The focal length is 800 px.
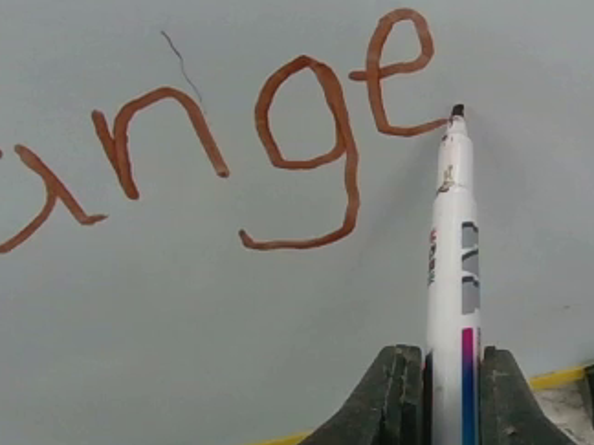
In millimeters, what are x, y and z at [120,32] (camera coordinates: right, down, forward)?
(-37, -41, 189)

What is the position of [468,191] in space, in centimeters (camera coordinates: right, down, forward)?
(3.7, -0.7, 16.7)

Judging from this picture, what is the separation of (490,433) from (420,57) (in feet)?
0.373

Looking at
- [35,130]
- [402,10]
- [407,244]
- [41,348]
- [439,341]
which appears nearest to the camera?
[439,341]

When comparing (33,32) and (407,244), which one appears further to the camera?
(407,244)

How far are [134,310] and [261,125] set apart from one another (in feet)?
0.231

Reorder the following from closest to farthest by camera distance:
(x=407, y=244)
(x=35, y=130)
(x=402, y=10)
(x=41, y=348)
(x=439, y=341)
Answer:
(x=439, y=341), (x=402, y=10), (x=35, y=130), (x=407, y=244), (x=41, y=348)

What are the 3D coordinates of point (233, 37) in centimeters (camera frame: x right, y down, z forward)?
(-1.3, -4.1, 18.9)

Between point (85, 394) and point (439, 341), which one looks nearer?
point (439, 341)

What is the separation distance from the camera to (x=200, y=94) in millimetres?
198

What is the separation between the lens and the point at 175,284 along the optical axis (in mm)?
233

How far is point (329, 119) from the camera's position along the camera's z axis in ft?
0.660

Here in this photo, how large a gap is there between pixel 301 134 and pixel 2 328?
0.340 feet

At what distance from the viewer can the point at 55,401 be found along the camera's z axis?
260mm

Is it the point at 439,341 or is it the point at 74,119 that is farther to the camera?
the point at 74,119

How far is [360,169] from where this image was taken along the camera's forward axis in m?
0.210

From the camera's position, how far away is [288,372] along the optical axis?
25.4cm

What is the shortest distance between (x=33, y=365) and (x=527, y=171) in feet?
0.501

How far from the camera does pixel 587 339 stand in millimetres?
249

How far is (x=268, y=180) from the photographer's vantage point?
212mm

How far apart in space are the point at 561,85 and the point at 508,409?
115 mm

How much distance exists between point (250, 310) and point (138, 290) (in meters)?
0.031

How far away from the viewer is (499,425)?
0.098 m
